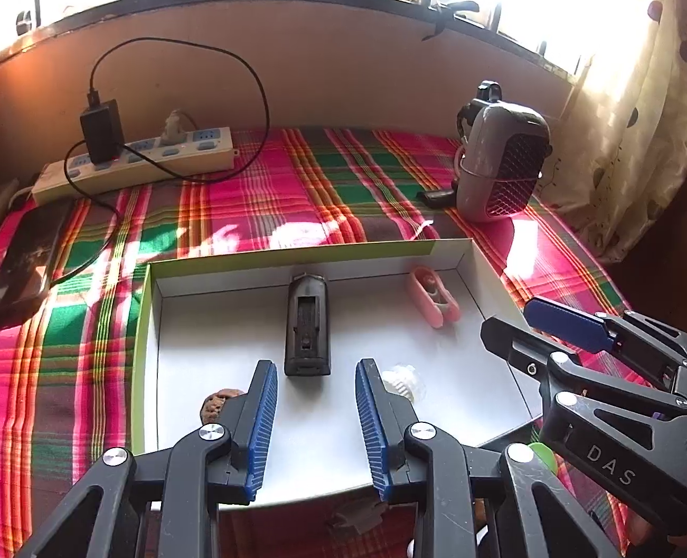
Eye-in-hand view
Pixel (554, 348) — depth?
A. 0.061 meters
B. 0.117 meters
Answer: B.
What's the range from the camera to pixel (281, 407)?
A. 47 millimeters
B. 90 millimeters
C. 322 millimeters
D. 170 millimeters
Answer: D.
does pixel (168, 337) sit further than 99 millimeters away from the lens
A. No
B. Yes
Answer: B.
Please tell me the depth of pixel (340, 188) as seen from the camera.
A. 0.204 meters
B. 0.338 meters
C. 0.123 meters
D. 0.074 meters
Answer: B.
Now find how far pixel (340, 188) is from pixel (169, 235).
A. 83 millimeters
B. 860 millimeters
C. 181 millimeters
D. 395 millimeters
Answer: C.
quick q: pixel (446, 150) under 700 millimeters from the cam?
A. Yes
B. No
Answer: A.
